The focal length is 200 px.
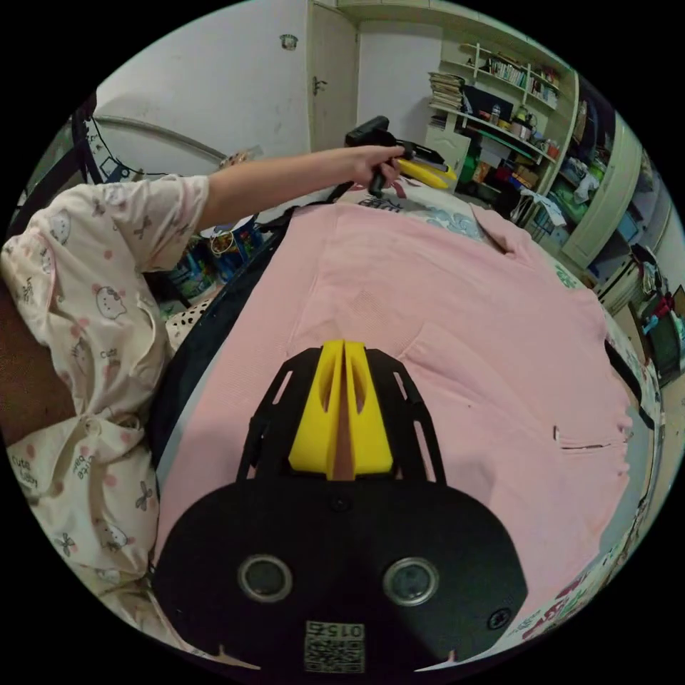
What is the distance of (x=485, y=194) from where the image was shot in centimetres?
179.7
